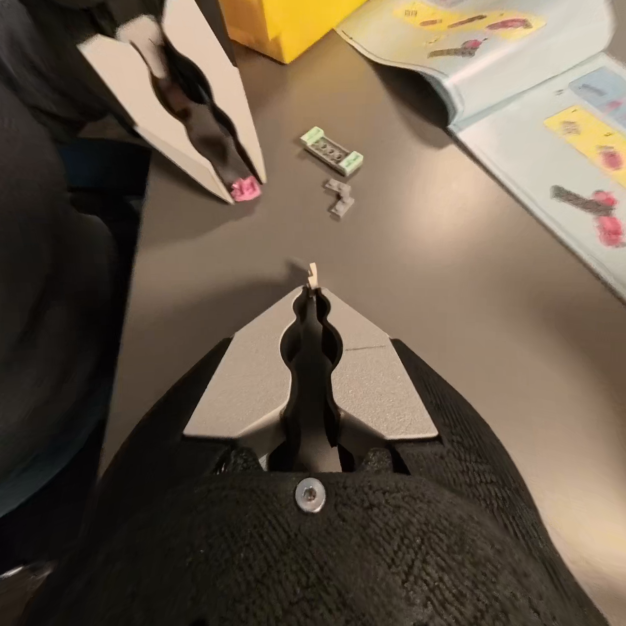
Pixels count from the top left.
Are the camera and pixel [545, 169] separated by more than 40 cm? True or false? false
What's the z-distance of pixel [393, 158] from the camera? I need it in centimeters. Pixel [393, 158] sits about 18.9 cm away.
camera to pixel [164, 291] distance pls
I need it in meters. Approximately 0.177 m.
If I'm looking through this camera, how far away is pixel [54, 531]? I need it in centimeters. That's 24.5 cm.
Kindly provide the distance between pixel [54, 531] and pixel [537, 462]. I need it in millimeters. approx 390 mm
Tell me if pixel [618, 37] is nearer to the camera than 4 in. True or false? false
